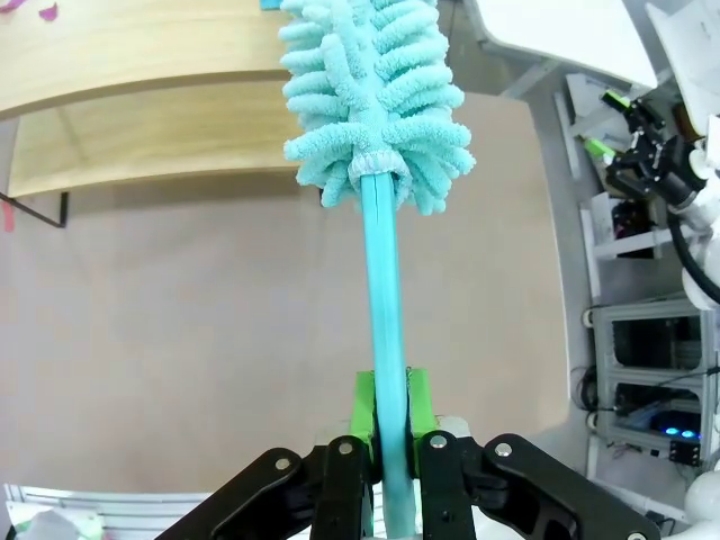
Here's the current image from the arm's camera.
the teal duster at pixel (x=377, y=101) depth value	11.2cm
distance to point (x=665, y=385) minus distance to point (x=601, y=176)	-56.7cm
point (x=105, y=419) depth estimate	47.1cm
